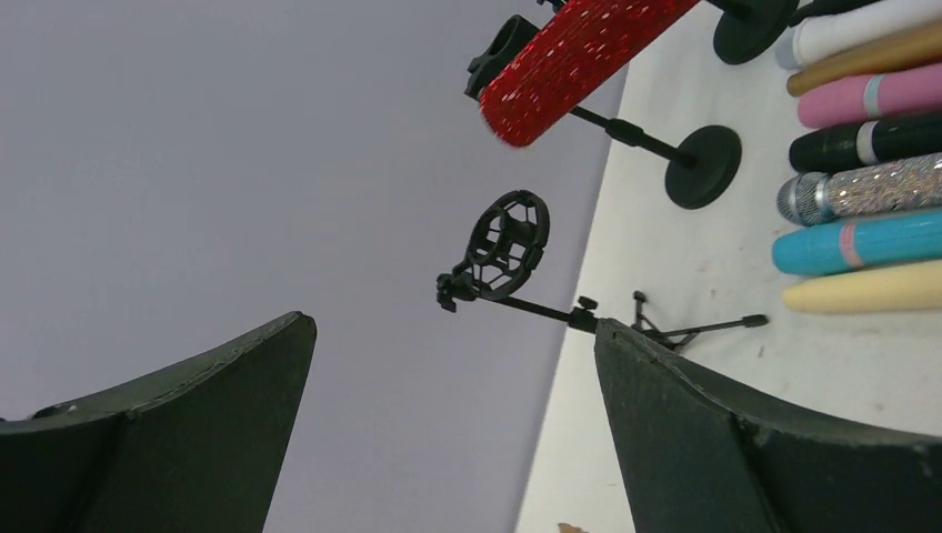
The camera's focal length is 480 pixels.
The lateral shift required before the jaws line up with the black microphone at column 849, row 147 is 334 millimetres to the right.
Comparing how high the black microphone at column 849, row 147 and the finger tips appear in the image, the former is higher.
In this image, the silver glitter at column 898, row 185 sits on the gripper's right.
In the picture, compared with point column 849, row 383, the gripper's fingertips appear higher.
